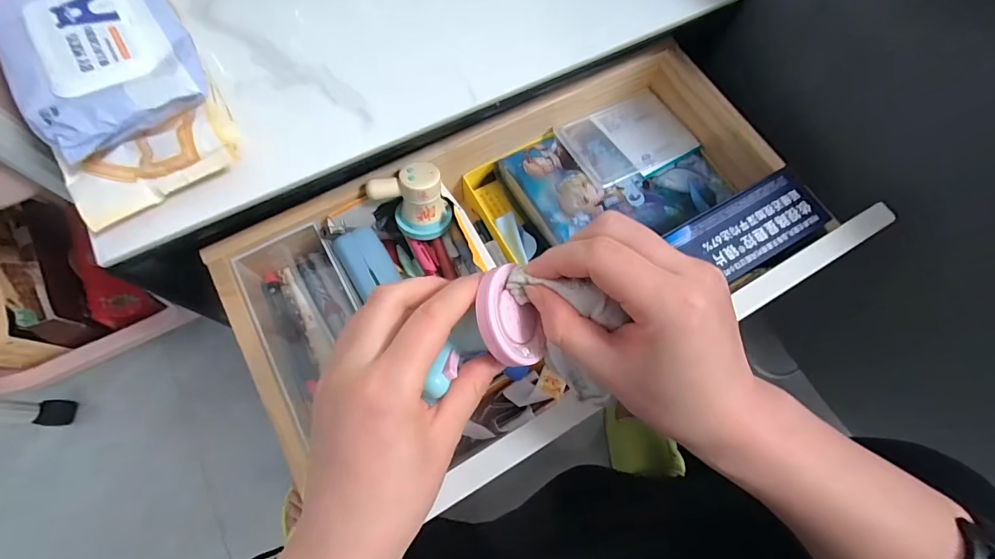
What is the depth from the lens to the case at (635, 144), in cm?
44.1
